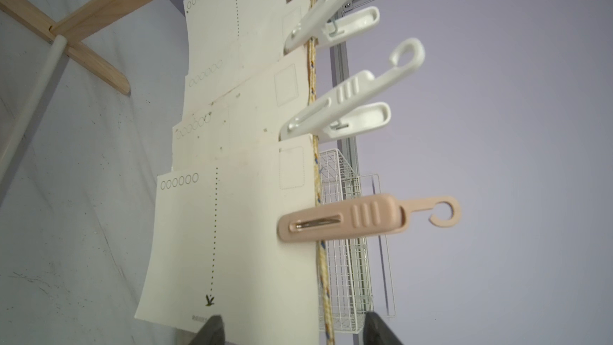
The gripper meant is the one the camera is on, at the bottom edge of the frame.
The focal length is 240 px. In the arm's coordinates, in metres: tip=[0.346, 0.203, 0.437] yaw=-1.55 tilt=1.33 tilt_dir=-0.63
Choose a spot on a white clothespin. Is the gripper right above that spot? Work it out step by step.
White clothespin: pixel (334, 118)
Spot straight below the gripper: (293, 327)
Error right in the image ~ -0.005 m (as if seen from straight overhead; perspective puts the point's pixel right of the landing spot)
Error up in the image ~ 0.086 m
Image right, in the arm's axes = (cos(yaw), sin(yaw)) = (cos(-1.55), sin(-1.55)) = (0.021, -1.000)
Image up, in the arm's axes = (-sin(yaw), cos(yaw)) = (1.000, 0.021)
Move = error right * image right + error up * image up = -0.005 * (0.021, -1.000) + 0.086 * (1.000, 0.021) = (0.086, 0.007) m
Target = tip + move = (0.346, 0.203) + (0.086, 0.007) = (0.432, 0.210) m
Distance to move = sqrt(0.086**2 + 0.007**2) = 0.086 m
Lined up (within 0.02 m)? 0.086 >= 0.02, so no
